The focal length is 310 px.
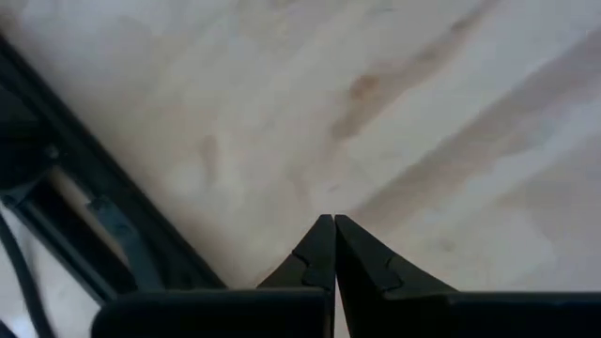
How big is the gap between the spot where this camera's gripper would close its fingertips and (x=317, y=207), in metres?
0.09

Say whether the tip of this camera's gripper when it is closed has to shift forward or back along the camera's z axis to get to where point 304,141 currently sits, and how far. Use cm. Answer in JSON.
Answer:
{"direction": "forward", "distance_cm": 8.0}

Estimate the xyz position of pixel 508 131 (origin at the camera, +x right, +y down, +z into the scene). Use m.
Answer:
(0.113, -0.022, 0.166)

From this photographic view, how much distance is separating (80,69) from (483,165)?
0.27 meters

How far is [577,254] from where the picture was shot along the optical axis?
0.568 ft

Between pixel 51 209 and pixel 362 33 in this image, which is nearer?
pixel 362 33

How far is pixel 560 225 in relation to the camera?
6.75 inches

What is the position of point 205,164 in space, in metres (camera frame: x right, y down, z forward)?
(-0.067, -0.005, 0.206)

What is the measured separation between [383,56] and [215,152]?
0.395 ft

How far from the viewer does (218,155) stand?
0.20 metres

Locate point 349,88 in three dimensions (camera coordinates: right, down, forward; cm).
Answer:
(2.7, -4.9, 17.8)

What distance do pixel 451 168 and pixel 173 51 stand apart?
0.611 ft

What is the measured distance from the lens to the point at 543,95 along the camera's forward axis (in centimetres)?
15.9

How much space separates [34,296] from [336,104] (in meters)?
0.28

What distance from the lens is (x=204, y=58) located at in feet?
0.62

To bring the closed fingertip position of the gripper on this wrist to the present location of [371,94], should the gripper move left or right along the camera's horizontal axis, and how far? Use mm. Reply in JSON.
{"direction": "right", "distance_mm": 30}

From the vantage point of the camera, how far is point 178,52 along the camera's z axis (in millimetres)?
193

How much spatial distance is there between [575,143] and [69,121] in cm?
29.3

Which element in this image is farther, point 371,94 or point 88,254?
point 88,254

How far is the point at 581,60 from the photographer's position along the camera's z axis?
6.02 inches

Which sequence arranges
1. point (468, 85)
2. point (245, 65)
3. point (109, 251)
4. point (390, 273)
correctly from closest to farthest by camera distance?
point (390, 273) → point (468, 85) → point (245, 65) → point (109, 251)

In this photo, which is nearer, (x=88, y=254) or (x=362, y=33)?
(x=362, y=33)

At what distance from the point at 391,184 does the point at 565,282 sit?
0.383 feet

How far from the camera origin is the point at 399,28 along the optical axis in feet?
0.55

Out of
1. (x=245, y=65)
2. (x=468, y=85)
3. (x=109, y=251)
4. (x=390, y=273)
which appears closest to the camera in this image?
(x=390, y=273)

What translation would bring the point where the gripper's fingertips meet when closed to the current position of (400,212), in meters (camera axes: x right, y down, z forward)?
(0.050, 0.006, 0.079)

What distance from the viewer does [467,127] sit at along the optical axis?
0.558ft
